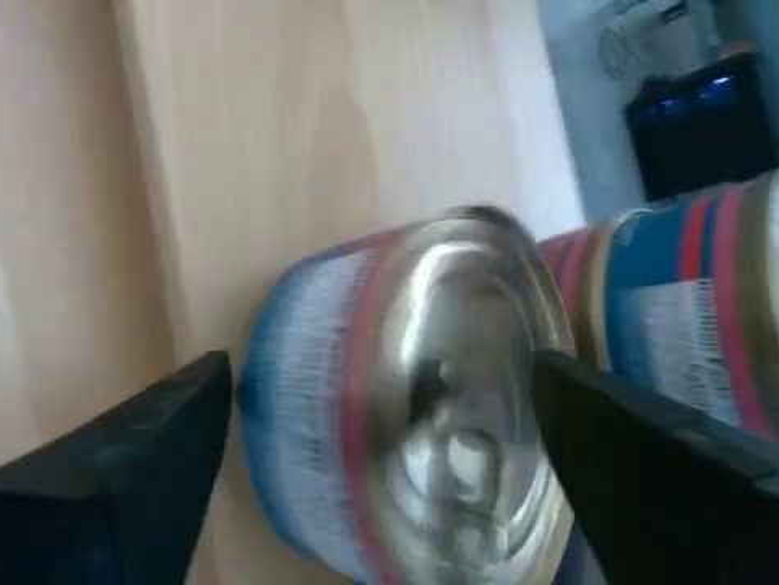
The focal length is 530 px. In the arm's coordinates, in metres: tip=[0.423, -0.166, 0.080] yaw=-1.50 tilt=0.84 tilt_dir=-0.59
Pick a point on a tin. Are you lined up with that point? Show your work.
Tin: pixel (726, 281)
Where the gripper would land, going straight down: (364, 382)
Error right in the picture ≈ 0.116 m
Error up in the picture ≈ 0.035 m
Picture right, in the arm's axes = (cos(yaw), sin(yaw)) = (cos(-1.50), sin(-1.50)) = (0.071, -0.997)
Picture up, in the arm's axes = (-sin(yaw), cos(yaw)) = (0.997, 0.071)
Move = error right * picture right + error up * picture up = 0.116 * (0.071, -0.997) + 0.035 * (0.997, 0.071) = (0.043, -0.113) m
New position = tip + move = (0.423, -0.166) + (0.043, -0.113) = (0.466, -0.279) m
Distance to move = sqrt(0.043^2 + (-0.113)^2) = 0.121 m
Lined up (within 0.02 m)? 0.121 >= 0.02, so no
